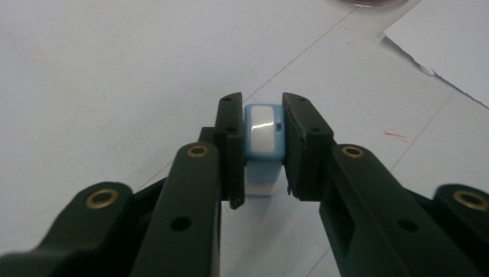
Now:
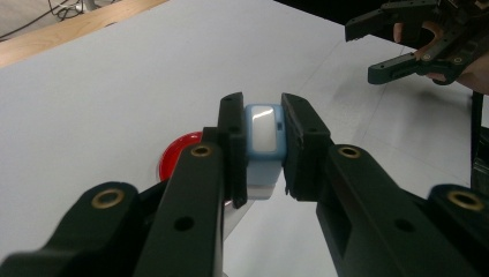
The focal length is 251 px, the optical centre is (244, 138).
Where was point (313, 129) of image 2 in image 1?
on the gripper
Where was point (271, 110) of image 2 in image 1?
moved
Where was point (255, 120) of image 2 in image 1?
moved
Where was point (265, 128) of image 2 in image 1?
moved
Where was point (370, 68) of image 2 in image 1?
out of view
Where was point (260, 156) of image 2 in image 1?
moved
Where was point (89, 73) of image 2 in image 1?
out of view
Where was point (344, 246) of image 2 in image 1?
on the gripper
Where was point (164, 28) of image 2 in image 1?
out of view
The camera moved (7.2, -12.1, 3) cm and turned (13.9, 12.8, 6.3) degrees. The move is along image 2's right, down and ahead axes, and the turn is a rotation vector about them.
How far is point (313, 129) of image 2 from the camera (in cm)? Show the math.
Same point in image 1: it moves with the camera, so can't triangulate
Depth by eye ≈ 8.6 cm
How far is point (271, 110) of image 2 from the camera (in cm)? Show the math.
Same point in image 1: it moved, so can't triangulate
Depth by eye ≈ 10.7 cm
